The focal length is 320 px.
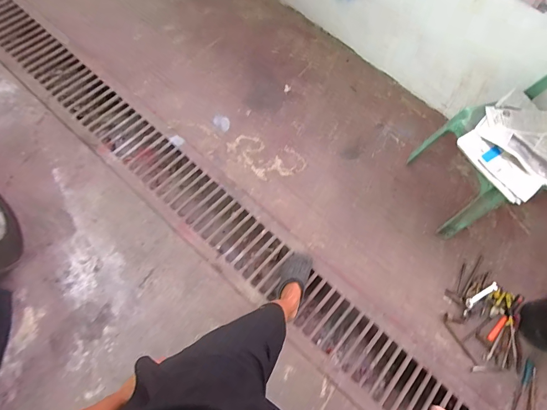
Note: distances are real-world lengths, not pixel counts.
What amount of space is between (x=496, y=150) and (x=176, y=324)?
1437 mm

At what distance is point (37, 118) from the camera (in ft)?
5.92

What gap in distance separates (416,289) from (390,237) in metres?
0.24

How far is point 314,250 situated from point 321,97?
831 millimetres

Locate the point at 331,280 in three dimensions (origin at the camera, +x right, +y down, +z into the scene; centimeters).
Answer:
(25.5, 32.6, 138.0)

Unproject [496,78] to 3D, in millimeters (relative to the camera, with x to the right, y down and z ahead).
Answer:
(973, -553, 1325)

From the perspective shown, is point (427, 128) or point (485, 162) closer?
point (485, 162)

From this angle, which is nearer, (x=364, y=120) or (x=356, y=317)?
(x=356, y=317)

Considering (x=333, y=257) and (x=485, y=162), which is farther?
(x=333, y=257)

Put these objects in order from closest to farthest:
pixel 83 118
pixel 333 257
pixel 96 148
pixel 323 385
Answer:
1. pixel 323 385
2. pixel 333 257
3. pixel 96 148
4. pixel 83 118

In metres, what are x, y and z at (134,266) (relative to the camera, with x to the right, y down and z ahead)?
(-0.600, 0.270, 1.483)

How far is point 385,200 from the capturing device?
1505 millimetres

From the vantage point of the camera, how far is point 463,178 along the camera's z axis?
1.53 m

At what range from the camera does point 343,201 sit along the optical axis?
150.4 centimetres

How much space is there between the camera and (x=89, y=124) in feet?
5.90

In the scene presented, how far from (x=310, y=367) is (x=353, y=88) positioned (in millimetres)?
1395

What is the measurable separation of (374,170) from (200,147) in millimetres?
867

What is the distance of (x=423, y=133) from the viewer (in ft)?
5.41

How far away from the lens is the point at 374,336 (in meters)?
1.30

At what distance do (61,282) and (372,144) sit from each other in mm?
1593

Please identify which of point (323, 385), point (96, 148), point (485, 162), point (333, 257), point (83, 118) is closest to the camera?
point (485, 162)

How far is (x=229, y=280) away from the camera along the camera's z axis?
1.42 metres

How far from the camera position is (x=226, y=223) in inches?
59.66
